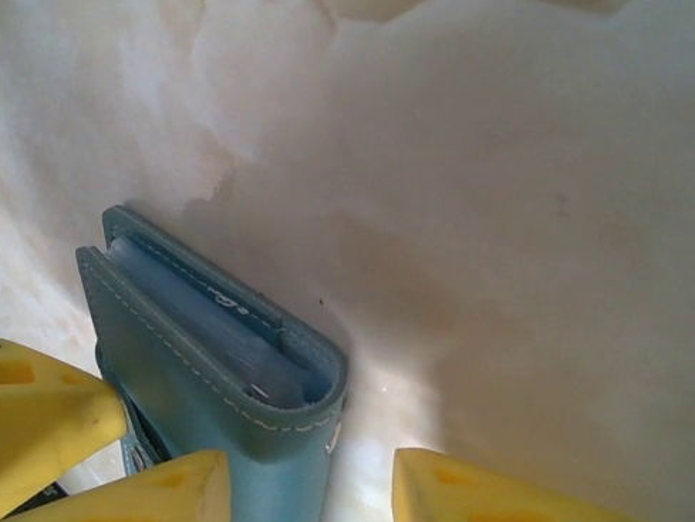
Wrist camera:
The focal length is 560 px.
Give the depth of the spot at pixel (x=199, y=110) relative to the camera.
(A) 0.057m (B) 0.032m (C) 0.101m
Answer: (C)
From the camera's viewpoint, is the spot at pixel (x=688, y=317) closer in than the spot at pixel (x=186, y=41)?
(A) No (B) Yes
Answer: (B)
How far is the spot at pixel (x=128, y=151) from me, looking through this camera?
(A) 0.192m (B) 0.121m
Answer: (B)
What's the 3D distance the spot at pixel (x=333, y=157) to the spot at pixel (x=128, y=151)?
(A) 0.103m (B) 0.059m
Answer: (B)
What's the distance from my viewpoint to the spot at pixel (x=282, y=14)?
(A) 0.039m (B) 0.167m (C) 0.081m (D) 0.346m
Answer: (C)
